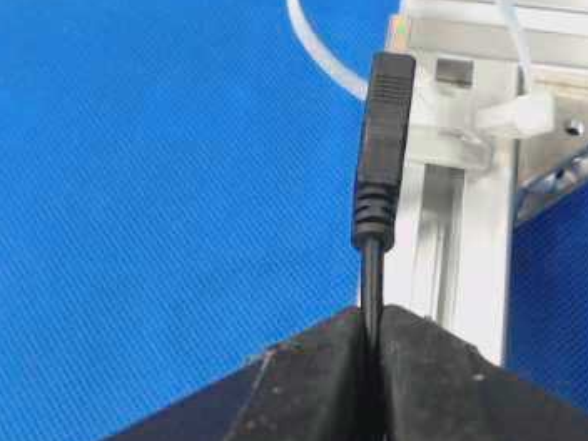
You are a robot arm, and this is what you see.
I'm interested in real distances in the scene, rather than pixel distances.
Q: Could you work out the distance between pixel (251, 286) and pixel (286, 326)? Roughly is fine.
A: 13 millimeters
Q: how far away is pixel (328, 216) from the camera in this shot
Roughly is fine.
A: 247 millimeters
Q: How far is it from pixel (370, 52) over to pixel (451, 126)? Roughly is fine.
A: 60 millimeters
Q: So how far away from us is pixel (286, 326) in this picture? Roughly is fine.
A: 232 millimeters
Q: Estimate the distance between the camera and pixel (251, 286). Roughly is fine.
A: 238 millimeters
